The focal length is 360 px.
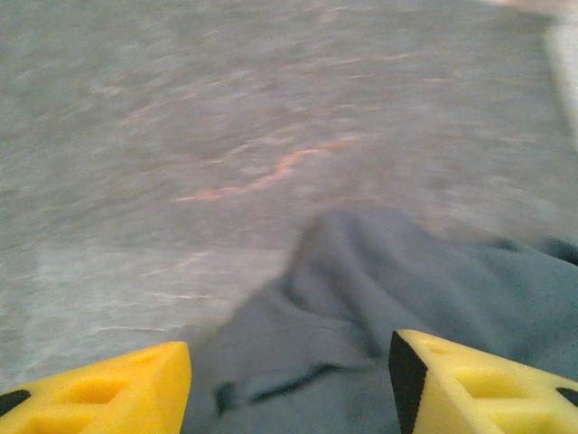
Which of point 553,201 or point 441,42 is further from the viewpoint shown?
point 441,42

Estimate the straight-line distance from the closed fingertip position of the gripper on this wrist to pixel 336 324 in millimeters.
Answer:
171

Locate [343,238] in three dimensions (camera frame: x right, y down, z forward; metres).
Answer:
(0.046, 0.016, 0.277)

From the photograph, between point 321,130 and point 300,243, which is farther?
point 321,130

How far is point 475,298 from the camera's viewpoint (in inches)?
10.87

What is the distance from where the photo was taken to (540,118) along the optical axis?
0.436 metres

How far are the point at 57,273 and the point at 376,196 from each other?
273 millimetres

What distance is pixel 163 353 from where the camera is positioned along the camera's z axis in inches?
3.19

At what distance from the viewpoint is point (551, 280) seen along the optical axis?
28.4cm

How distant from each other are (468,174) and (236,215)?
254 mm

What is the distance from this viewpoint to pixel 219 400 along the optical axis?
0.234 m

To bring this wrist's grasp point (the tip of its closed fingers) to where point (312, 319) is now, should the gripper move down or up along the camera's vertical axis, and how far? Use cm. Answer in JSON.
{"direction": "down", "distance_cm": 3.9}

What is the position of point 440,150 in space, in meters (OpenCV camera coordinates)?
(0.167, -0.072, 0.379)

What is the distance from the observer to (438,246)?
295 millimetres

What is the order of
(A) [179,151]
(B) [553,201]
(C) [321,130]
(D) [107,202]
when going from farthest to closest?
(B) [553,201]
(C) [321,130]
(A) [179,151]
(D) [107,202]

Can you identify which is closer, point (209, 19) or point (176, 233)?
point (176, 233)

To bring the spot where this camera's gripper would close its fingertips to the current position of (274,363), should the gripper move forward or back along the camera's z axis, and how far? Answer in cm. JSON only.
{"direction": "forward", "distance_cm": 15.5}

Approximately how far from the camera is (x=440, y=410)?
6.5 cm

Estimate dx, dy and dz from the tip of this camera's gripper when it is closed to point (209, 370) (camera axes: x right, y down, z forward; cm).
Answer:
(-5.2, 7.0, 14.9)

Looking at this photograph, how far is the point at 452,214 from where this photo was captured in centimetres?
35.6

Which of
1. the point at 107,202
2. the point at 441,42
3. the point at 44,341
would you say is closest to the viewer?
the point at 44,341

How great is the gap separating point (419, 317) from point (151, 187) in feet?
0.757

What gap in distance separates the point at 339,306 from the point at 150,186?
178 millimetres

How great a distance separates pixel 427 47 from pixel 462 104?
0.084 m

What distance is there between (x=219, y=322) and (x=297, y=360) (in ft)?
0.215

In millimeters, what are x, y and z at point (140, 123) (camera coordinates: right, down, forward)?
(-124, -81, 305)

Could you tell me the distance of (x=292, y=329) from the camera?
0.257 meters
